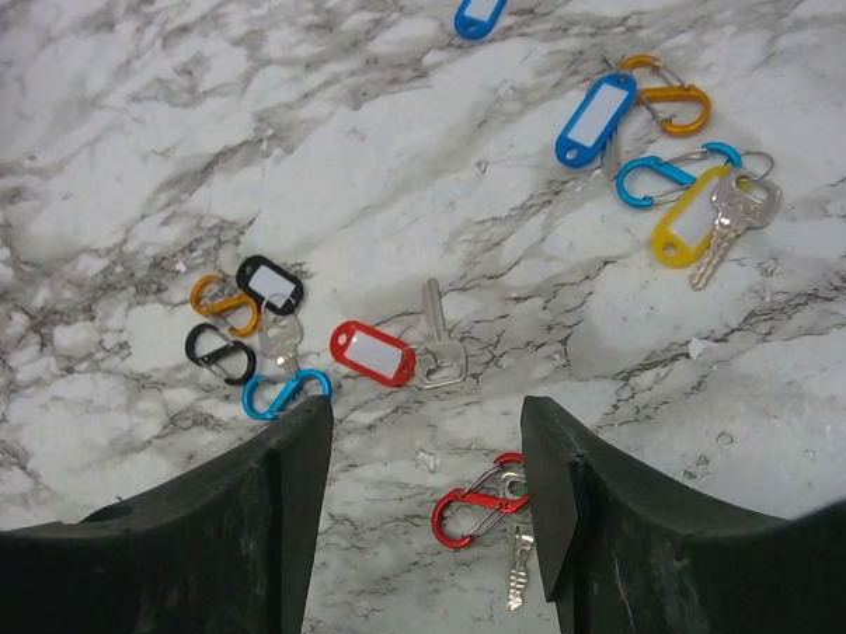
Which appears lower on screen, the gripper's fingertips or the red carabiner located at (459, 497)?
In the image, the red carabiner located at (459, 497) appears lower than the gripper's fingertips.

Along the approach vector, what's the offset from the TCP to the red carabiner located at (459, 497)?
Still 1.5 cm.

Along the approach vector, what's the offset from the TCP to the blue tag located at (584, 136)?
Still 15.3 cm.

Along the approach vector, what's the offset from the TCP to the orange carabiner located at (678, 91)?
Still 16.0 cm.

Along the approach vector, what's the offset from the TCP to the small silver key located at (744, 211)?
Still 10.1 cm.

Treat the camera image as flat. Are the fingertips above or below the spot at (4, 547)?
In the camera image, the fingertips are above the spot at (4, 547).

